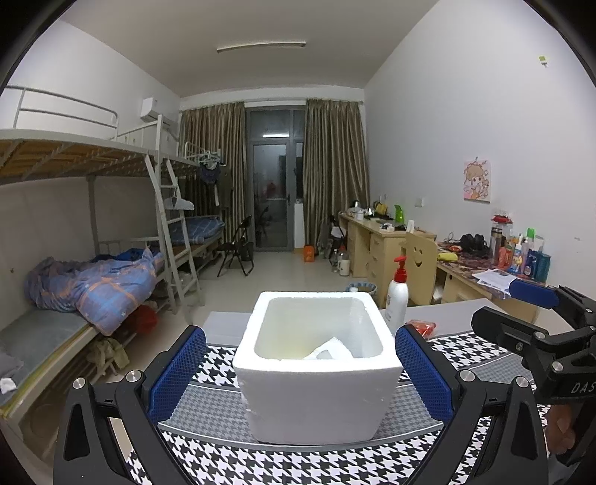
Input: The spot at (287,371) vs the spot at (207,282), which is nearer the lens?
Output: the spot at (287,371)
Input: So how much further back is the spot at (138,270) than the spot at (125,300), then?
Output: 0.23 m
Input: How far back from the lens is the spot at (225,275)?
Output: 2.99 m
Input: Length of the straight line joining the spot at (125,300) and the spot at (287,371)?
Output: 1.28 m
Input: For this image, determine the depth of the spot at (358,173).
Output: 3.66 m
